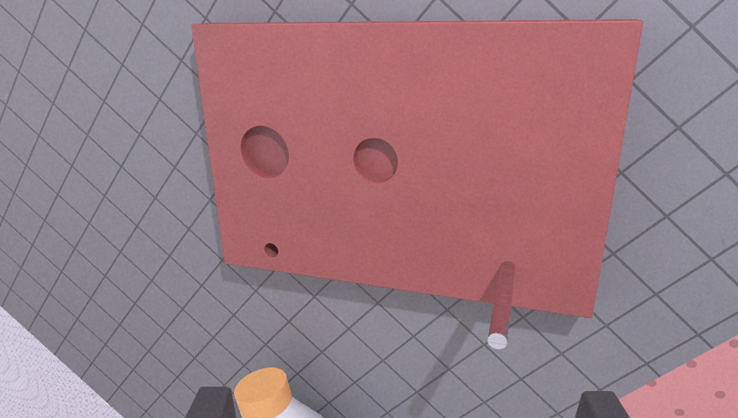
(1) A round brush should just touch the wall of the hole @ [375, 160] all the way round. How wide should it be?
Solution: 21 mm
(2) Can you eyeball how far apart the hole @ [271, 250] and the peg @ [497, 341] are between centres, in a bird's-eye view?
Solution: 120 mm
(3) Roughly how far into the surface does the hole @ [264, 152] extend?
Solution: 5 mm
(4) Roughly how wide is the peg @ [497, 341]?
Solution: 7 mm
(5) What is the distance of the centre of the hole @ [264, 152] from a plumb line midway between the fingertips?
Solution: 105 mm
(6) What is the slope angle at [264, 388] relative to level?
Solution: 90°
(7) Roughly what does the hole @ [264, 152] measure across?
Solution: 26 mm
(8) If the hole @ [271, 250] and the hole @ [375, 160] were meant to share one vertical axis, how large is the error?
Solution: 79 mm
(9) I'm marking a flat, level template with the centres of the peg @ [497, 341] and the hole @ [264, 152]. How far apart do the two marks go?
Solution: 127 mm
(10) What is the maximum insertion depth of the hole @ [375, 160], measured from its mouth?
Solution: 6 mm
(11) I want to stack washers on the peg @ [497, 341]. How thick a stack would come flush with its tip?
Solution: 56 mm
